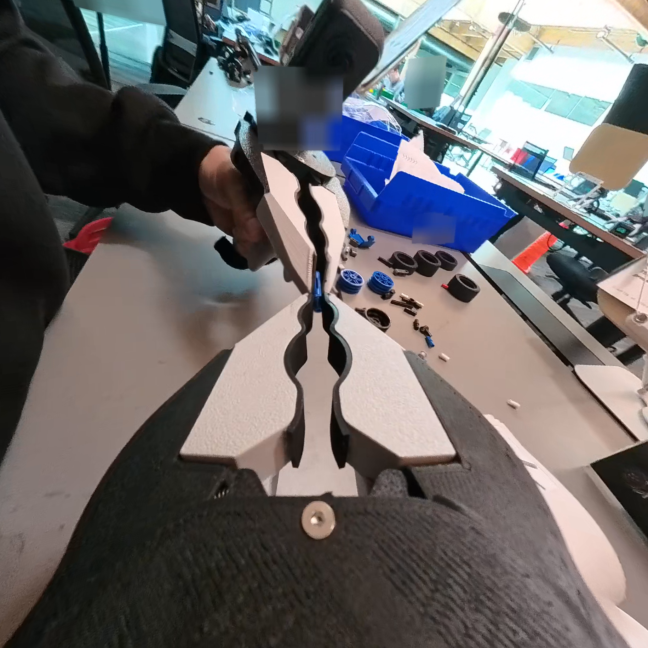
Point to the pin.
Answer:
(317, 294)

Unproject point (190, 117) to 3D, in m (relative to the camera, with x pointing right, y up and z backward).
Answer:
(-0.282, 0.436, -0.586)

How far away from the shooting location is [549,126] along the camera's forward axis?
14.749 ft

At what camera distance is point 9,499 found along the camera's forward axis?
0.13m

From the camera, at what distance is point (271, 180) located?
0.561 feet

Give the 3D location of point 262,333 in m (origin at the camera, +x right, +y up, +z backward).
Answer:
(-0.022, -0.003, -0.102)

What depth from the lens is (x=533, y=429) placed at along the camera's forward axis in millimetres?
294

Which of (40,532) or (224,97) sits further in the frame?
(224,97)

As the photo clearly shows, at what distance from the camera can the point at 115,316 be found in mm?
209

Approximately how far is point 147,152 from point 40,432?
217mm

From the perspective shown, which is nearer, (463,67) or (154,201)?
(154,201)

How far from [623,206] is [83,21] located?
5818mm

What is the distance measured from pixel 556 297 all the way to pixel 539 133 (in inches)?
156.82

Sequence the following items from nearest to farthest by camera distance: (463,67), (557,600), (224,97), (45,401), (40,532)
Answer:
(557,600) < (40,532) < (45,401) < (224,97) < (463,67)

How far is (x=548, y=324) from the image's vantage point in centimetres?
50.0

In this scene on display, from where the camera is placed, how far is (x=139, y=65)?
10.682 feet

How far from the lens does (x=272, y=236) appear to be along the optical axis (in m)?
0.17

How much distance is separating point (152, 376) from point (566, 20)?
7259 mm
